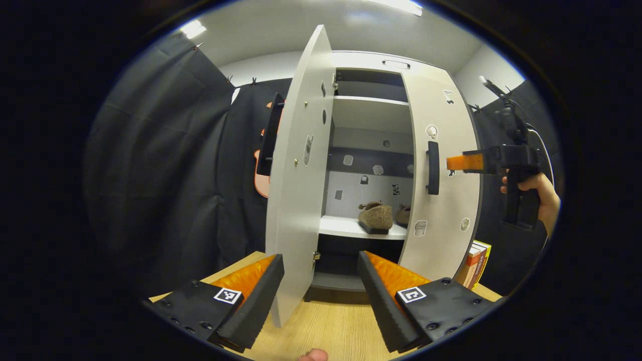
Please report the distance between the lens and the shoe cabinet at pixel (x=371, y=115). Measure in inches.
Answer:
approx. 20.6 inches
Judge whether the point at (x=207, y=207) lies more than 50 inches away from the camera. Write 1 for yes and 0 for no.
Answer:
0
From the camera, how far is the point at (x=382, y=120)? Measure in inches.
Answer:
approx. 21.8 inches
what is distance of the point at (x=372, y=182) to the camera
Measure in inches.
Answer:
approx. 26.4 inches
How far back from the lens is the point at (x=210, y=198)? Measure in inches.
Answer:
approx. 30.8 inches
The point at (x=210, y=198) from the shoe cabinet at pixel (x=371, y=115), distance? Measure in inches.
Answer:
approx. 37.5 inches
